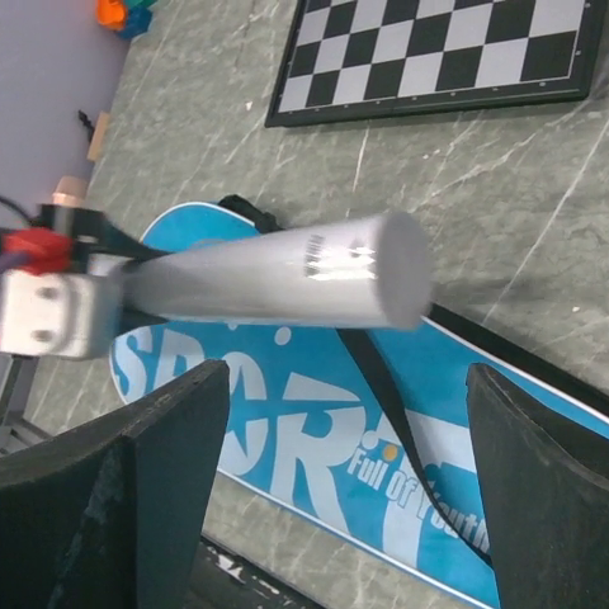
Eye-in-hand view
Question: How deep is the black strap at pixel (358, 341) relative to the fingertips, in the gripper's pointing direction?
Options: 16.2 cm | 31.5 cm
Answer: 16.2 cm

